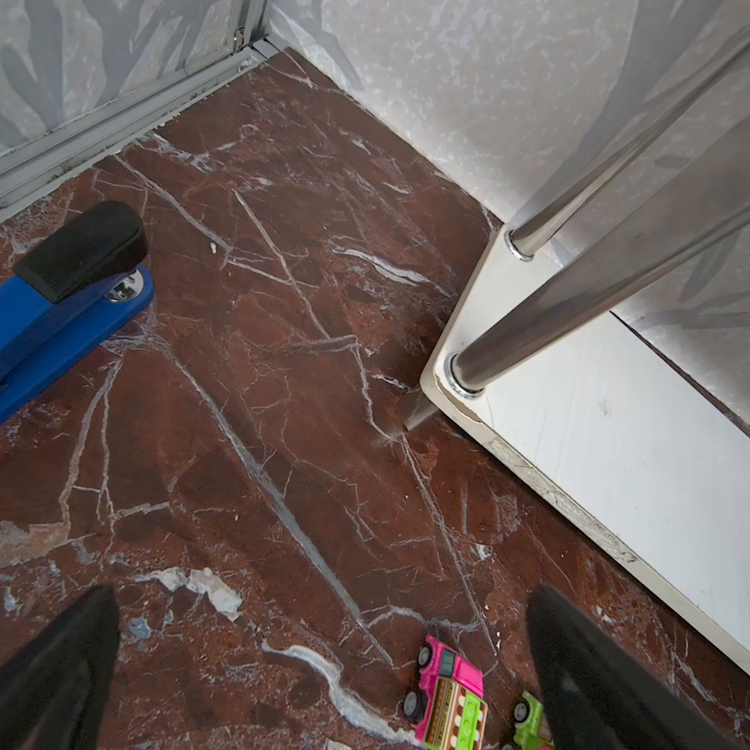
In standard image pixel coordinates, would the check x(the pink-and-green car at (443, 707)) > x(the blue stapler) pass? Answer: yes
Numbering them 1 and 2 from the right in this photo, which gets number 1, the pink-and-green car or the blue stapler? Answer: the pink-and-green car
